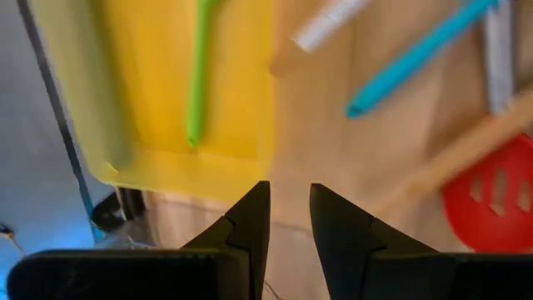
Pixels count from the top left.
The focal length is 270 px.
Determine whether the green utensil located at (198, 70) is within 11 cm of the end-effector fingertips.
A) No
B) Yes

A

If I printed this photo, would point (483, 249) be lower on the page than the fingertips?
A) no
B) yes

B

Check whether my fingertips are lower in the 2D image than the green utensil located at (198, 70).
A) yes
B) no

A

